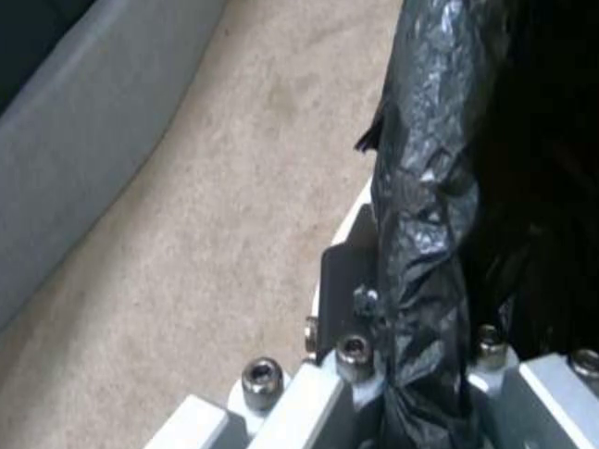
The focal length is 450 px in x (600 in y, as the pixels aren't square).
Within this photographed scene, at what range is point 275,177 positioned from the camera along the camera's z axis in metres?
0.64

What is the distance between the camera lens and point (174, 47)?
769 millimetres

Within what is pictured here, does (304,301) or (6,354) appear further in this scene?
(6,354)

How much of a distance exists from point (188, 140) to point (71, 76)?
18.7 centimetres

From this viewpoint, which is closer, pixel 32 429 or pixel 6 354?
pixel 32 429

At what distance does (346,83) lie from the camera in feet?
2.30

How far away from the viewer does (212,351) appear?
20.47 inches

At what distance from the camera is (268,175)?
2.114 feet

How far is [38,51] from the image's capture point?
58.6cm

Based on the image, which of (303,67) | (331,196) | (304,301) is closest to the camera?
(304,301)

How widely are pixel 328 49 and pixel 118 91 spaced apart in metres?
0.34

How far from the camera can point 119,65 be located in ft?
2.18

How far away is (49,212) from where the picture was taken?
63.5cm

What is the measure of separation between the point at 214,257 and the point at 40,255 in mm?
258

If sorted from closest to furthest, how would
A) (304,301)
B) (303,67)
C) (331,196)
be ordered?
(304,301), (331,196), (303,67)

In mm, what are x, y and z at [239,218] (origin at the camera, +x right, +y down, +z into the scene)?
(-80, -5, 619)

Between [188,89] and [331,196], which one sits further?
[188,89]

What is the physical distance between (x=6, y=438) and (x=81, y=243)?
0.734ft

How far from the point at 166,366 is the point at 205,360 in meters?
0.05

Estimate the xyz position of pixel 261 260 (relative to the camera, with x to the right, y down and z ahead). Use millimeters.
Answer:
(-46, 35, 568)

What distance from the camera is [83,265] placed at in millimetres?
659

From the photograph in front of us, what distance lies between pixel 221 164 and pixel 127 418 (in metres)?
0.30

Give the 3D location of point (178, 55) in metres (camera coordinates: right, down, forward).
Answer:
(-0.204, -0.217, 0.778)
